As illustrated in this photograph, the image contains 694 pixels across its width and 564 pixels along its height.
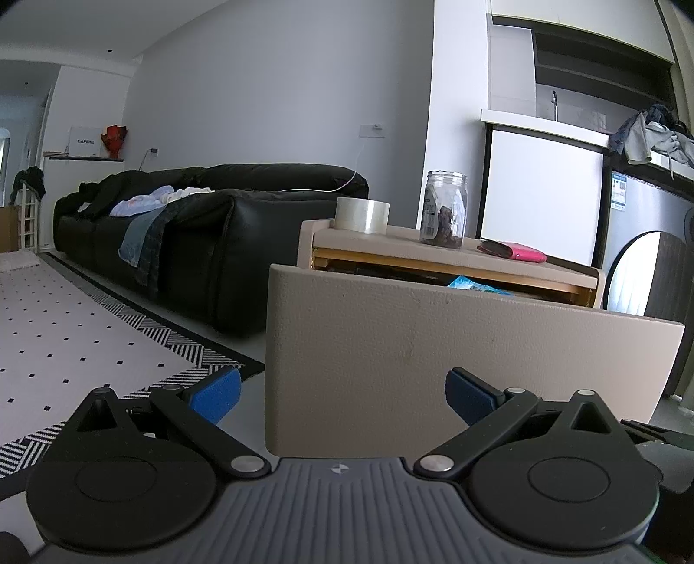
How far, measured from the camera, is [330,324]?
0.645ft

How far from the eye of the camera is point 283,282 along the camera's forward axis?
0.19 metres

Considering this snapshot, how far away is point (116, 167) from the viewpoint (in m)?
3.23

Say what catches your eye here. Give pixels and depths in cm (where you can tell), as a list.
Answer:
- glass jar [443,211]
- low beige cabinet [434,250]: 37.8 cm
- pink wallet [514,250]: 39.8 cm
- black sofa [208,226]: 98.9 cm
- white counter [542,195]: 98.6 cm
- grey washing machine [651,260]

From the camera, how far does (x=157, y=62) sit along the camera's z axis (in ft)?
8.81

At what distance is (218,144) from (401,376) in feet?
8.97

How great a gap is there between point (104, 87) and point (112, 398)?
16.015ft

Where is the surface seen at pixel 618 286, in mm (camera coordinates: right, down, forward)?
(988, -11, 844)

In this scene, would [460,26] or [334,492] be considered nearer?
[334,492]

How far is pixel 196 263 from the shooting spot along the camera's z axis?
103.8 cm

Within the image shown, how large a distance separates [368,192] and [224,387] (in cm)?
189.2

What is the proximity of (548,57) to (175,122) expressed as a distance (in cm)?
319.3

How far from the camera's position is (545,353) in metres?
0.20

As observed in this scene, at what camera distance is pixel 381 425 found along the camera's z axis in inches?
8.23

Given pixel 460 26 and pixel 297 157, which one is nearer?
pixel 460 26

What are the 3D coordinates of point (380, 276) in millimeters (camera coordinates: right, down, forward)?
(47, -17, 405)

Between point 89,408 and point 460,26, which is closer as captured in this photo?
point 89,408

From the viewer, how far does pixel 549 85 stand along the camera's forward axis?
1273 mm
